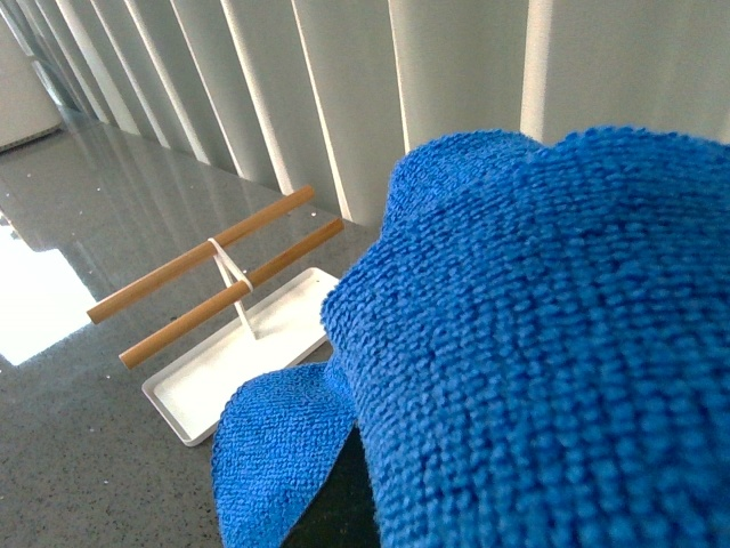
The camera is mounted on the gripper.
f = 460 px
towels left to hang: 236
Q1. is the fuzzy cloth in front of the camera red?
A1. no, the fuzzy cloth is blue.

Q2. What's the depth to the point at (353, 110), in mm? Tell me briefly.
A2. Its depth is about 546mm.

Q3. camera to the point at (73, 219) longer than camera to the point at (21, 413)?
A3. Yes.

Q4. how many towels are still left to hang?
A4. 236 towels

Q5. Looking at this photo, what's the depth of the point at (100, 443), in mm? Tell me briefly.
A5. It's 391mm away.

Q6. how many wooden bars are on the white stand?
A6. there are two wooden bars on it.

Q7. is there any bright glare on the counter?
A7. yes, there's a bright white reflection on the left side of the counter.

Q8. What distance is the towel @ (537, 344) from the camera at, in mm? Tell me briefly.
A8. The towel @ (537, 344) sits about 57mm away.

